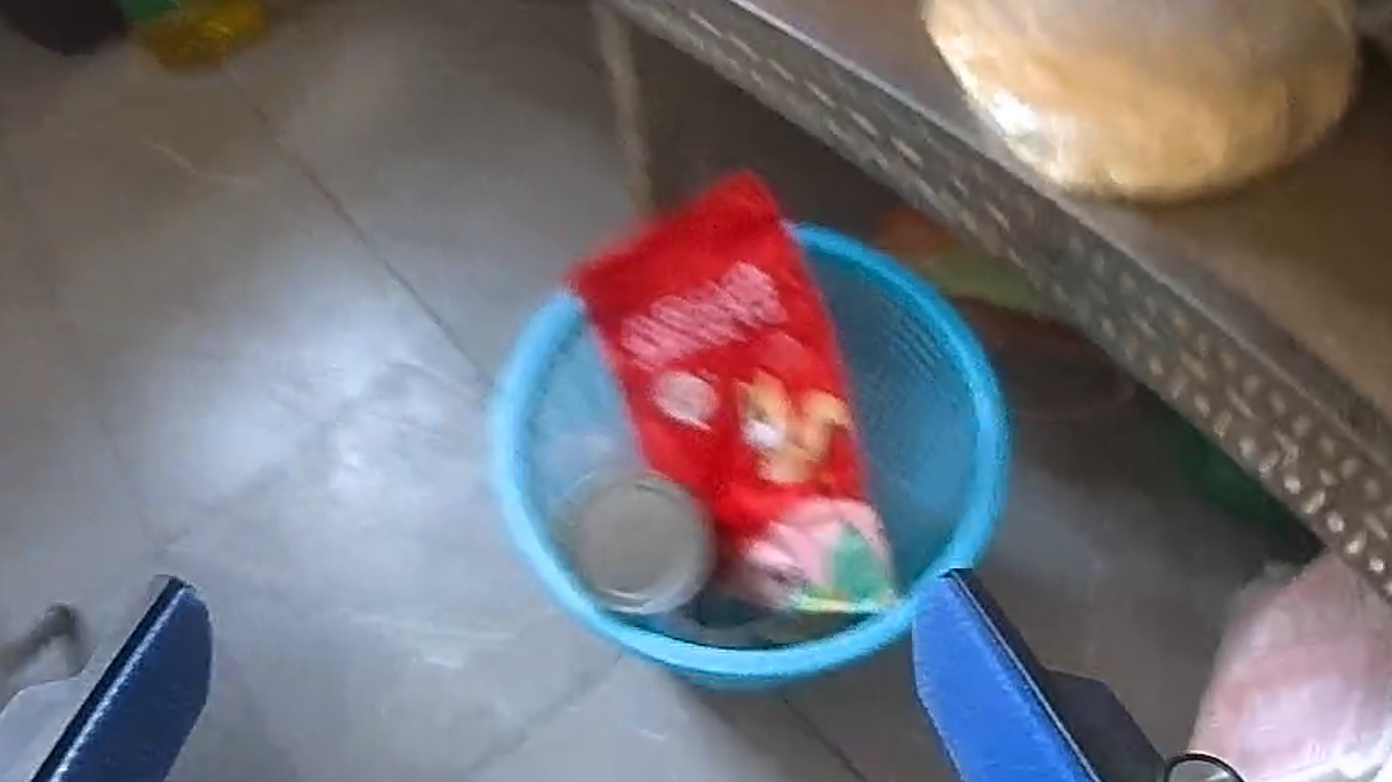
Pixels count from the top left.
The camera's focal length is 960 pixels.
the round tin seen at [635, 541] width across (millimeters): 73
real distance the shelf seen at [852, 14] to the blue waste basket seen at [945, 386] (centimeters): 20
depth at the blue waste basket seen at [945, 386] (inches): 19
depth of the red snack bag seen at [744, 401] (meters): 0.46
